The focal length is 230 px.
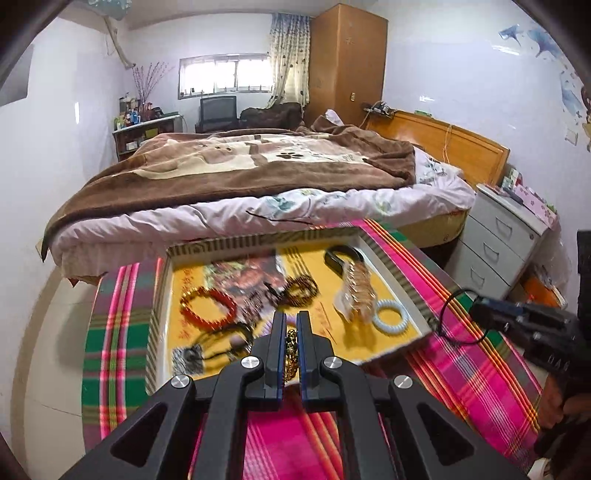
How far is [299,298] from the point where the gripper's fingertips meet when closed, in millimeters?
157

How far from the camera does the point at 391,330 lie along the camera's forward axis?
0.250 metres

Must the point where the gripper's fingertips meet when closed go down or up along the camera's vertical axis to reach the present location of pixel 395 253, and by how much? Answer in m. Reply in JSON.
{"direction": "up", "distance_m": 0.044}

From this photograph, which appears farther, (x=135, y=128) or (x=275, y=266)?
(x=135, y=128)

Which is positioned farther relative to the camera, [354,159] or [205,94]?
[205,94]

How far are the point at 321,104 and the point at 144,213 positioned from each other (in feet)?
7.109

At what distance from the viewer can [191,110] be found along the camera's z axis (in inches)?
79.79

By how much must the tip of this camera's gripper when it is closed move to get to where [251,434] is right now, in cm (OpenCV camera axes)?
(-3.8, 12.7, 2.9)

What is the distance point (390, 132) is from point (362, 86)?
0.570 metres

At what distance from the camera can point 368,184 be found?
83.7 cm

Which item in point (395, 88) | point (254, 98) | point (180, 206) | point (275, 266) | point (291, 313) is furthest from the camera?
point (254, 98)

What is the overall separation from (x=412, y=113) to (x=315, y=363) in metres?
2.058

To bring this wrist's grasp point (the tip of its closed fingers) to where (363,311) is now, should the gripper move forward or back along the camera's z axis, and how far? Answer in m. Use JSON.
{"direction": "forward", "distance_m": 0.105}

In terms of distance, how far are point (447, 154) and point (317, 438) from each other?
1712 mm

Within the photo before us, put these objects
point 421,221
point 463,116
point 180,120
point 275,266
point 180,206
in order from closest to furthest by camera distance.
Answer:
point 275,266, point 180,206, point 421,221, point 463,116, point 180,120

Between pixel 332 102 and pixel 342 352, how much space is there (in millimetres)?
2203

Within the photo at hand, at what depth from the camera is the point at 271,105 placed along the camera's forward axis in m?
2.187

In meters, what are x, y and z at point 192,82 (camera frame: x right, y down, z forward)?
(-1.173, -2.053, 1.866)

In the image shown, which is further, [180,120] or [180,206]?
[180,120]

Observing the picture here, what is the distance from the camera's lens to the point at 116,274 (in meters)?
0.298

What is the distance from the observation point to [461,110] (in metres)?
1.000

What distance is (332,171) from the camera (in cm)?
93.8

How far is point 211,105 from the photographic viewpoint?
201.9cm

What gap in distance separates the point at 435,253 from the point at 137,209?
53.36 inches

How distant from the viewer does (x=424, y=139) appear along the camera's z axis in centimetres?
135.6

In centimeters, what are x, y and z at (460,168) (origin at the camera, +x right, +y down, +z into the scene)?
(109.8, -59.2, 110.3)

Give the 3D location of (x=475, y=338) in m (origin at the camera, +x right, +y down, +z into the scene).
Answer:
(0.273, 0.119, 0.243)
